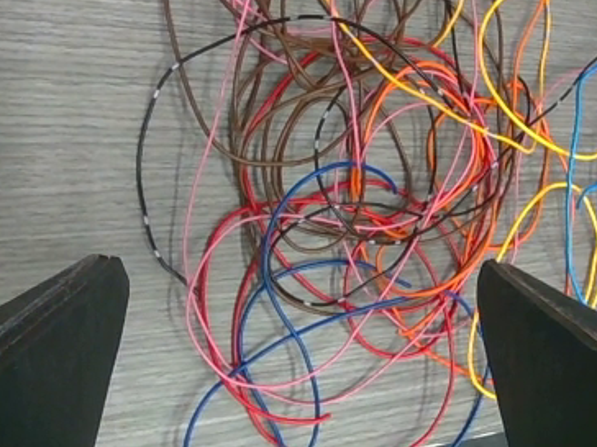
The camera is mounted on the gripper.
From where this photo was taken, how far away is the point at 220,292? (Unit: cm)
25 cm
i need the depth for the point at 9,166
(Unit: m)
0.22 m
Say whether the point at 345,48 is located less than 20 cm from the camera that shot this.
Nope
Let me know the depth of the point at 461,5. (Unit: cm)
28 cm
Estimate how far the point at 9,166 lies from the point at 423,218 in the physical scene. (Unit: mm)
160 mm
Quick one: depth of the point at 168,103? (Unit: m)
0.24 m
